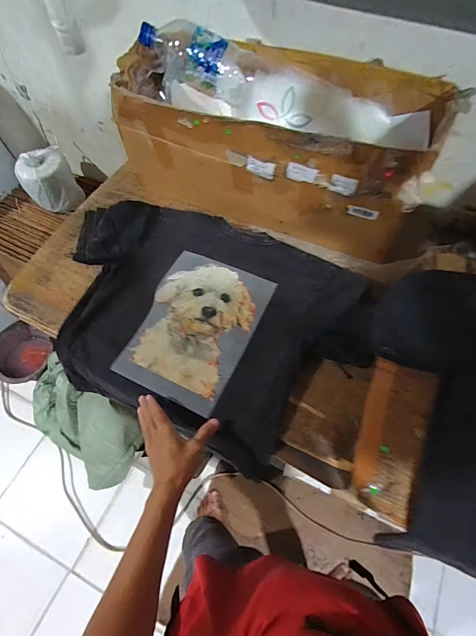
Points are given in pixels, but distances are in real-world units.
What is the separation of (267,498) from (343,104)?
1290mm

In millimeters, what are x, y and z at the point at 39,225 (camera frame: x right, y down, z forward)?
(-707, -330, 1143)

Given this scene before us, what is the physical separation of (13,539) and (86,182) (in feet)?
4.580

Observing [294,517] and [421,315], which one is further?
[294,517]

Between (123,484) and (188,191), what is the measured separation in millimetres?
1156

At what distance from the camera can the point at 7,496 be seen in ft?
4.254

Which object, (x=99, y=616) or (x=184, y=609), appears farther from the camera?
(x=184, y=609)

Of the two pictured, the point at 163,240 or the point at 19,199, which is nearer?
the point at 163,240

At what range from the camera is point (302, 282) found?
66.1 cm

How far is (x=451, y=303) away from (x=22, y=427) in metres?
1.642

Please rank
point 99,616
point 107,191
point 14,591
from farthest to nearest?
point 14,591
point 107,191
point 99,616

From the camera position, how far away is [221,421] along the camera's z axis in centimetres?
54.6

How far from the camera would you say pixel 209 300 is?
65.2 centimetres

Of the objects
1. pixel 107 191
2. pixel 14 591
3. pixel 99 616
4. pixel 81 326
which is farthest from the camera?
pixel 14 591

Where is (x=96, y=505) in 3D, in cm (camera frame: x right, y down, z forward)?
(-55.3, 73.3, 125.5)

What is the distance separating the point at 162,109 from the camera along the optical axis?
1.849 feet

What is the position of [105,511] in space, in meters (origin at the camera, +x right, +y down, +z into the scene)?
(-0.515, 0.752, 1.246)

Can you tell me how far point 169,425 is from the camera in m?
0.492

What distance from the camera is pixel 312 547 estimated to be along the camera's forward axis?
3.906ft

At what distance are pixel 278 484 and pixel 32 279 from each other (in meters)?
1.124

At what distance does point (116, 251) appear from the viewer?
27.14 inches

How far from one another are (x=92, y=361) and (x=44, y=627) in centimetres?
118.2

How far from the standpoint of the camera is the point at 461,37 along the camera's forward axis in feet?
1.676
